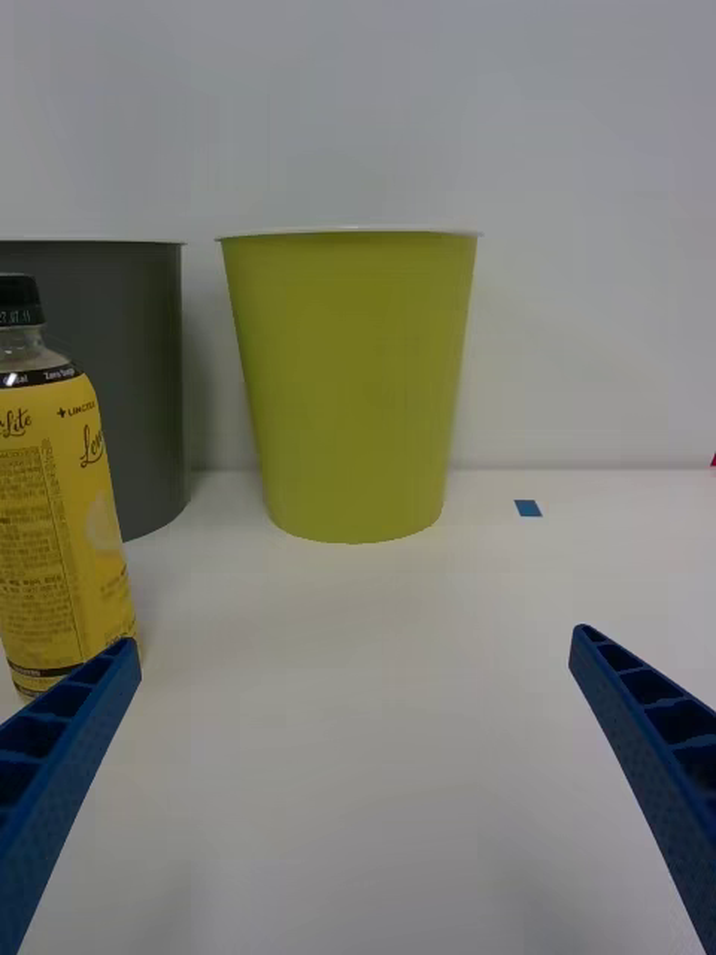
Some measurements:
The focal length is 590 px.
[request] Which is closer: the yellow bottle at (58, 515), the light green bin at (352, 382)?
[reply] The yellow bottle.
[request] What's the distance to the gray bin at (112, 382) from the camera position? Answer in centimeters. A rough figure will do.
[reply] 42 cm.
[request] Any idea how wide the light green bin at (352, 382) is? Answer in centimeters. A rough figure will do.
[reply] roughly 17 cm
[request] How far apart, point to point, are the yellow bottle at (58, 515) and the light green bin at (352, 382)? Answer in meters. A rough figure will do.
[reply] About 0.22 m, straight-line.
